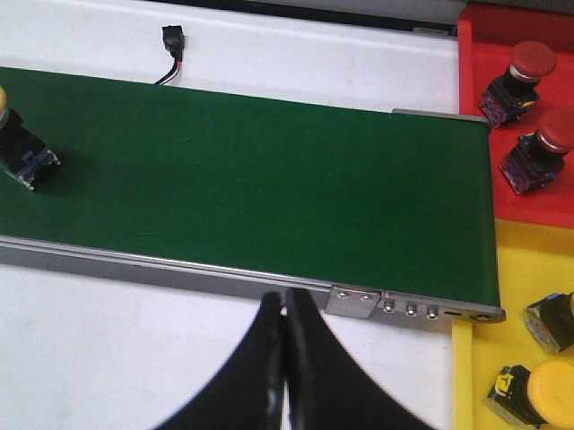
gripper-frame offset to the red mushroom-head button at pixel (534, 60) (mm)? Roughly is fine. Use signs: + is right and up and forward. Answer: (203, 53, 292)
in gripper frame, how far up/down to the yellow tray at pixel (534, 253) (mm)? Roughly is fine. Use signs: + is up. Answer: -98
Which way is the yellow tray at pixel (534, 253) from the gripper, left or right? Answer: right
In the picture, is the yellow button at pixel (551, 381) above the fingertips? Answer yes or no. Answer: no
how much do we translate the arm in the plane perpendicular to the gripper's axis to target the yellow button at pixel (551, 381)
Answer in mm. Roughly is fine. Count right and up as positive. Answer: (151, -116)
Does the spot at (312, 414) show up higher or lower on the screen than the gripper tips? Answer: lower
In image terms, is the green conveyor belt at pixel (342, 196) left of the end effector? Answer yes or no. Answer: no
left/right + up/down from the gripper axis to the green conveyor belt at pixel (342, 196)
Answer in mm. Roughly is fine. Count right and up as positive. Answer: (38, -37)
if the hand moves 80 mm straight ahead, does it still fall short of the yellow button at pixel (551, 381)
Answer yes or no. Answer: yes
